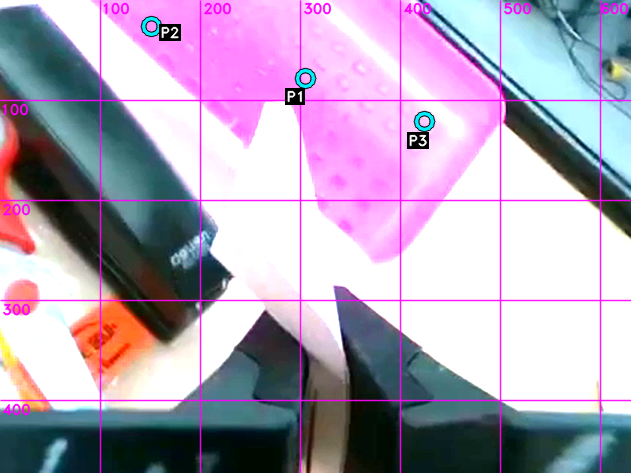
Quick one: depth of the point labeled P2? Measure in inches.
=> 9.2 in
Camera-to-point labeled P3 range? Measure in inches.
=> 10.9 in
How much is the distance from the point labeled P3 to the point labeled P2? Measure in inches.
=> 6.1 in
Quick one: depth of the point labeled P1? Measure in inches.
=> 10.2 in
